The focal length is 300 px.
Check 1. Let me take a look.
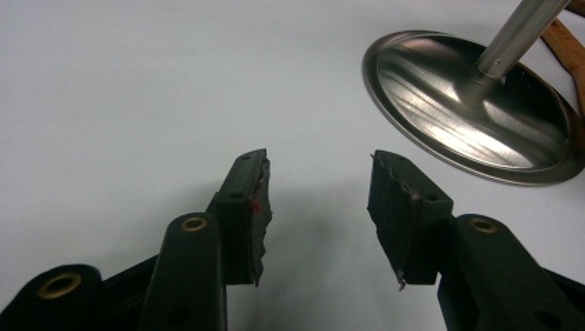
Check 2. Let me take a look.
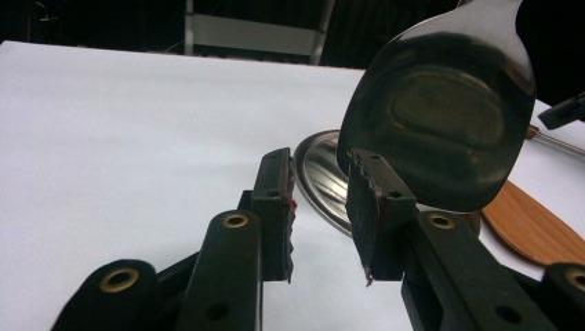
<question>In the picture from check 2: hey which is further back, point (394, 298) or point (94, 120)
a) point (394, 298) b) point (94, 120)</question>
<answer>b)</answer>
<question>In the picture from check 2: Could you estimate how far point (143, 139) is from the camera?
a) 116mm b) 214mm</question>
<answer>b)</answer>
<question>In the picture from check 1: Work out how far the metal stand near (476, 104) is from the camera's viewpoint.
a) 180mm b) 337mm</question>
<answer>a)</answer>
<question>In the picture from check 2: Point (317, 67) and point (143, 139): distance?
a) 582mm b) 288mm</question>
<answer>b)</answer>
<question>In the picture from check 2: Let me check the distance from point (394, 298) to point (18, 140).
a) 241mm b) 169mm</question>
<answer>a)</answer>
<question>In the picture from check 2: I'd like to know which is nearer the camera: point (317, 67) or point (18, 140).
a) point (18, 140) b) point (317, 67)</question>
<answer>a)</answer>
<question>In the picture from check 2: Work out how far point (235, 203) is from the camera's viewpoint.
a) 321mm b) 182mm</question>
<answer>b)</answer>
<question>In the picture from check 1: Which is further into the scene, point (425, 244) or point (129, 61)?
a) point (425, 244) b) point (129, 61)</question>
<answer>b)</answer>
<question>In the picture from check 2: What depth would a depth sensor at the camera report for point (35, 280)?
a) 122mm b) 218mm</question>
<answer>a)</answer>
